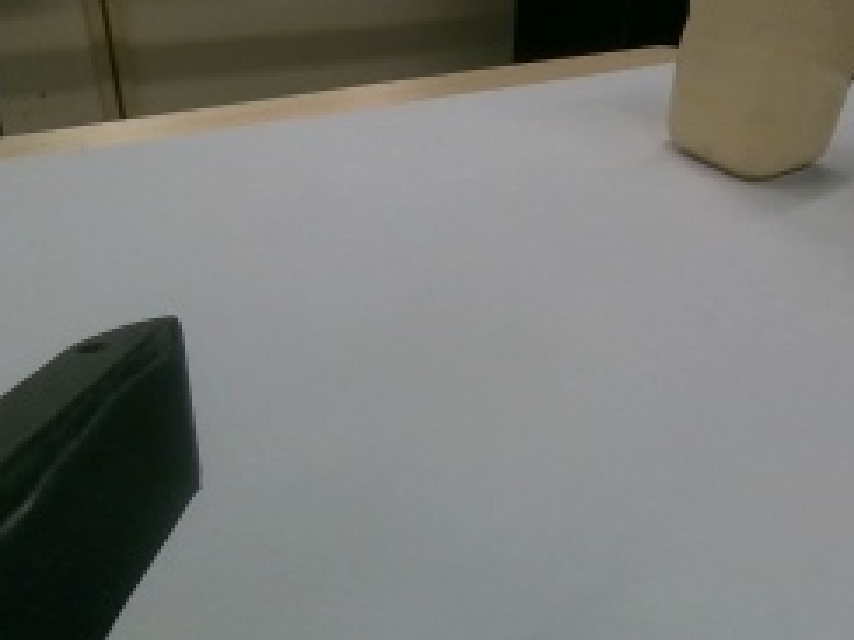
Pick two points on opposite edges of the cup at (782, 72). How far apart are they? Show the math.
True span ~ 9.8 cm
Endpoints: (682, 50), (849, 87)
Span in the image = sqrt((849 - 682)**2 + (87 - 50)**2) = 171 px
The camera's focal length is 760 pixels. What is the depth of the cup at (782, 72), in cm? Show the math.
Distance = focal length * true span / span in the image = 760 * 9.8 / 171 = 43.6 cm
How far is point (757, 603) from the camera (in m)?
0.203
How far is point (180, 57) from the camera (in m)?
1.472
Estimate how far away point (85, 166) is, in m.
0.396
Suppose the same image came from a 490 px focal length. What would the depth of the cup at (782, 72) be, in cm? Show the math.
Distance = focal length * true span / span in the image = 490 * 9.8 / 171 = 28.1 cm
